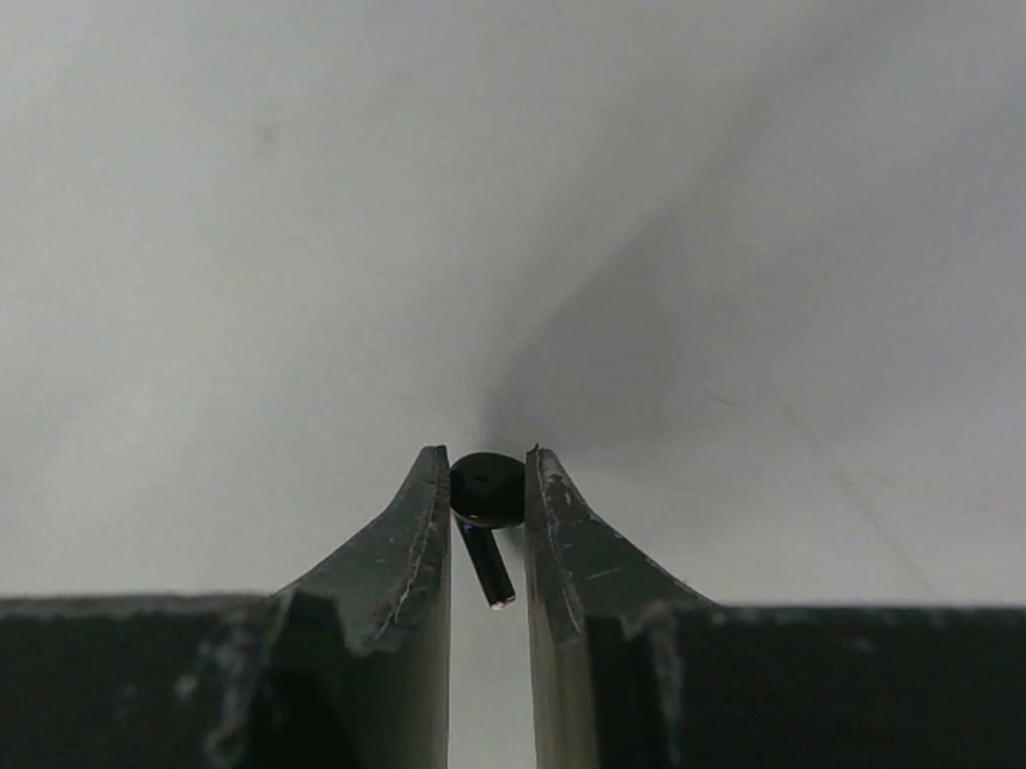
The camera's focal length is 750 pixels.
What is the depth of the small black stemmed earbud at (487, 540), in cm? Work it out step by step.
Actual size ≈ 3.2 cm
Opposite edges: (487, 453), (487, 598)
Apparent size = 598 − 453 = 145 px
Distance = focal length × actual size / apparent size = 750 × 3.2 / 145 = 16.6 cm
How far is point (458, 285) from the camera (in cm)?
16.0
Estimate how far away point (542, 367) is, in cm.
15.5
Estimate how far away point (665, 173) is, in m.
0.144
